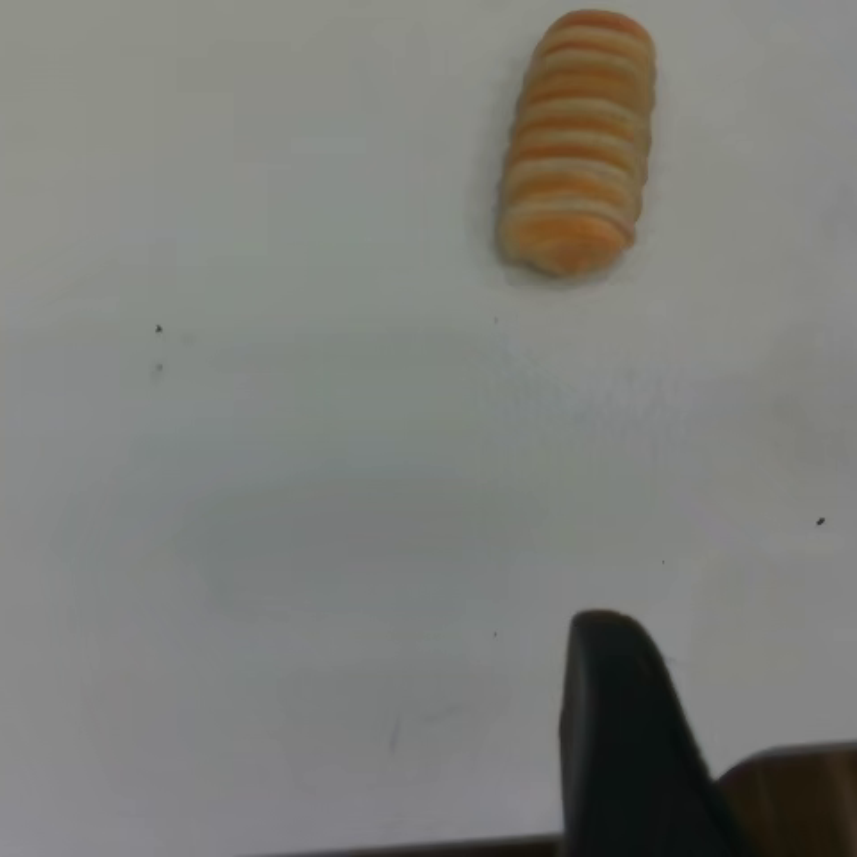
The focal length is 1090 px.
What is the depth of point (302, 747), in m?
0.418
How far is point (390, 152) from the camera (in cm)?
55.4
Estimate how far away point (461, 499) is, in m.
0.466
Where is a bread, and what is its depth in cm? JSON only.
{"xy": [581, 138], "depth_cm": 50.5}
